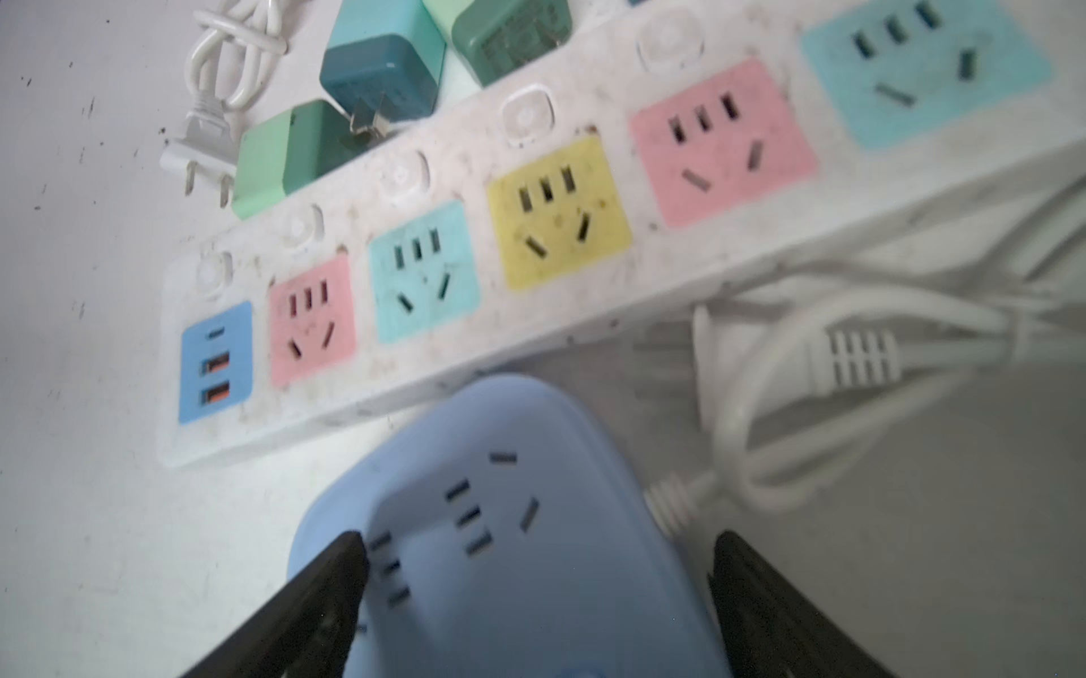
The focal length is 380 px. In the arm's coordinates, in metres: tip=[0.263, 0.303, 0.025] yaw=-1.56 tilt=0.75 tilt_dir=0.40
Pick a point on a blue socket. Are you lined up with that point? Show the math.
Blue socket: pixel (510, 529)
Where the gripper would land if lowered straight down: (537, 550)
Offset right in the picture ≈ -0.003 m
Offset up in the picture ≈ 0.006 m
Picture right, in the arm's axes = (cos(yaw), sin(yaw)) = (cos(-1.56), sin(-1.56)) = (0.011, -1.000)
Picture up, in the arm's axes = (-sin(yaw), cos(yaw)) = (1.000, 0.011)
Move = offset right × picture right + offset up × picture up = -0.003 × (0.011, -1.000) + 0.006 × (1.000, 0.011) = (0.006, 0.003) m
Target = tip + move = (0.263, 0.303) + (0.006, 0.003) = (0.269, 0.306) m
Distance to move = √(0.006² + 0.003²) = 0.007 m
Lined up (within 0.02 m)? 0.007 < 0.02, so yes
